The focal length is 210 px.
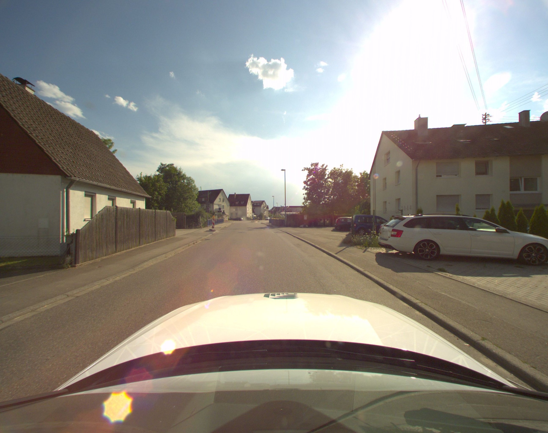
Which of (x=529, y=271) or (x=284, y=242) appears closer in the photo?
(x=529, y=271)

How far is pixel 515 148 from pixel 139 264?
25.8 metres

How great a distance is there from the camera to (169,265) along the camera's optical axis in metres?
7.37

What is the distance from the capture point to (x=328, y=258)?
777cm

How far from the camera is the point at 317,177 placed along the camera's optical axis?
1629 inches

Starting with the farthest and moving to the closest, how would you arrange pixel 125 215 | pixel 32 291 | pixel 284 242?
1. pixel 284 242
2. pixel 125 215
3. pixel 32 291

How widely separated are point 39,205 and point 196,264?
5.62 m

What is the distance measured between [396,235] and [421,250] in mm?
778

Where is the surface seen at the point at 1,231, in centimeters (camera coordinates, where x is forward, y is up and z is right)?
(675, -53, -911)

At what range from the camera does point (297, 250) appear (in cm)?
963

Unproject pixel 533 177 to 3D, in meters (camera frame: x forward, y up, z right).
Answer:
(15.85, 2.91, 19.81)

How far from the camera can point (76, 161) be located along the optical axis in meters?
8.77

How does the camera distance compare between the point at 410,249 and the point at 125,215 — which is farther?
the point at 125,215

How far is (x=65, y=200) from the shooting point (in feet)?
24.0

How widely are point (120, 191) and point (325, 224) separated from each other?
83.2ft

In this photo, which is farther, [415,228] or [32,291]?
[415,228]

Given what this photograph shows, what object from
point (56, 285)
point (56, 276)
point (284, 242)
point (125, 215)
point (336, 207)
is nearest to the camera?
point (56, 285)

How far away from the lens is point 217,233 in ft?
67.7

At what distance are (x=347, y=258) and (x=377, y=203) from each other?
72.5ft

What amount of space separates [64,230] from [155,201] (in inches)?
1062

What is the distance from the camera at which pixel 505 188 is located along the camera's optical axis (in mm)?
15905

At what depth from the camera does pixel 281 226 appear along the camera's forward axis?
1159 inches

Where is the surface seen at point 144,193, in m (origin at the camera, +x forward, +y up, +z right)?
(14.28, 1.49, -9.31)
